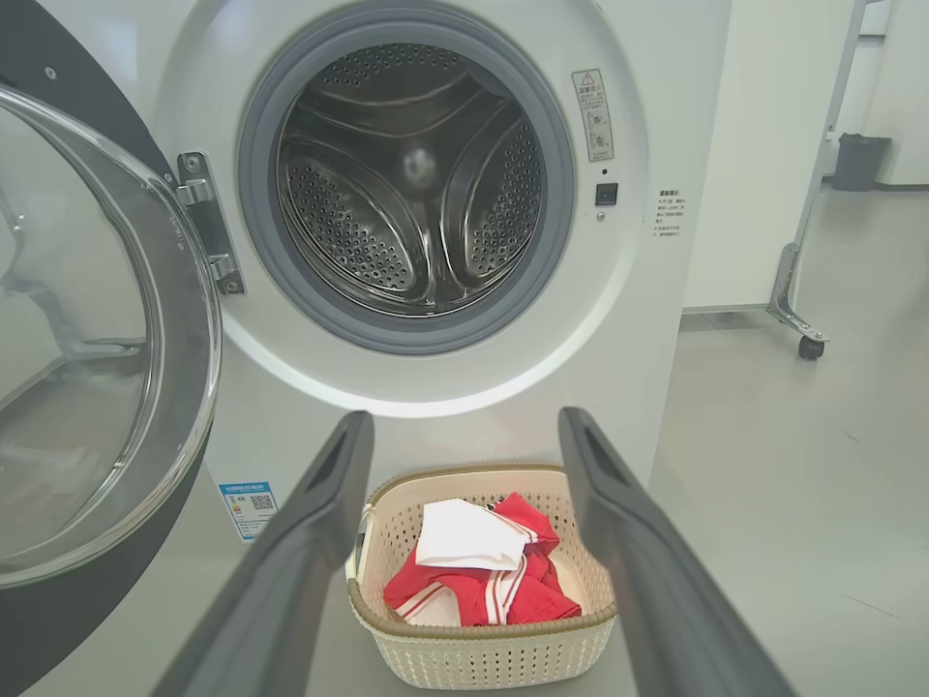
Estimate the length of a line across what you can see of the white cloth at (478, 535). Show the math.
True size ≈ 12.7 cm
Edge pixels: (421, 531), (530, 540)
Size in the image = √((530 - 421)² + (540 - 531)²) = 109 px
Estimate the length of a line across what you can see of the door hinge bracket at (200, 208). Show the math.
True size ≈ 14.1 cm
Edge pixels: (184, 153), (226, 294)
Size in the image = √((226 - 184)² + (294 - 153)²) = 147 px
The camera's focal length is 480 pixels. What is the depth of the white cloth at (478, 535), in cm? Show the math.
Distance from the camera = focal length · true size / size in the image = 480 · 12.7 / 109 = 55.9 cm
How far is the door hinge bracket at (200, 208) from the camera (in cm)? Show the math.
Distance from the camera = focal length · true size / size in the image = 480 · 14.1 / 147 = 46.0 cm
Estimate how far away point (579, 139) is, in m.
0.457
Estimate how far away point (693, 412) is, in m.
1.046
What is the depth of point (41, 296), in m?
0.308
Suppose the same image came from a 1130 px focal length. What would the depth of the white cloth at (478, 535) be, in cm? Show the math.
Distance from the camera = focal length · true size / size in the image = 1130 · 12.7 / 109 = 131.7 cm
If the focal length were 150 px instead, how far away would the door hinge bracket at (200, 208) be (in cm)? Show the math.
Distance from the camera = focal length · true size / size in the image = 150 · 14.1 / 147 = 14.4 cm
